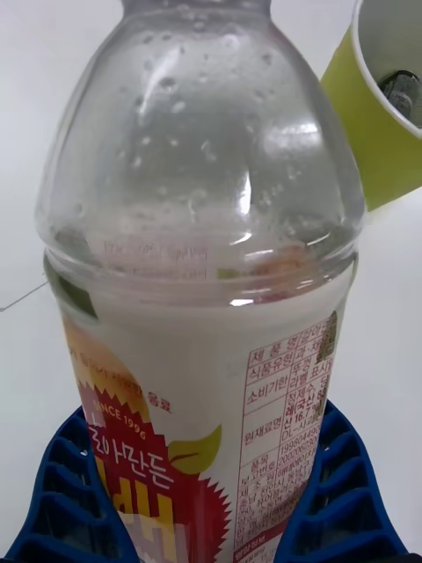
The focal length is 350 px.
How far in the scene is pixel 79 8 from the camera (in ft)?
1.680

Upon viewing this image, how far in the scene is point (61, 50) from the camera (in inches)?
19.31

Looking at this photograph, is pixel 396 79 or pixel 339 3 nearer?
pixel 396 79

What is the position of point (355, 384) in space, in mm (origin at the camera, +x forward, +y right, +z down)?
(476, 202, 141)

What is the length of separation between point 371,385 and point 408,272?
187mm

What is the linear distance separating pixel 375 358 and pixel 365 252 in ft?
0.520

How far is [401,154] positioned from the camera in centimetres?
32.7

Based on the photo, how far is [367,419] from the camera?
0.470 m

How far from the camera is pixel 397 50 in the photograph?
1.379ft

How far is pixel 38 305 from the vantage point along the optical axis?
0.413 metres

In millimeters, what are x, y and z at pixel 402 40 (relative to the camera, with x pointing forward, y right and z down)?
(409, 230, -291)

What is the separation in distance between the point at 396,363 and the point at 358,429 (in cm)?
11.2

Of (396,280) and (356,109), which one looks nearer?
(356,109)

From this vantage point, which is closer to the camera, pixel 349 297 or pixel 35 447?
pixel 35 447

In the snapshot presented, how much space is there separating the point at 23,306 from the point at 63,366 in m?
0.086

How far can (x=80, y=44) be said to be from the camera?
1.639ft

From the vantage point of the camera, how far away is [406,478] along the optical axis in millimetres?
464

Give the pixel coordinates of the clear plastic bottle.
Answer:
(206,290)
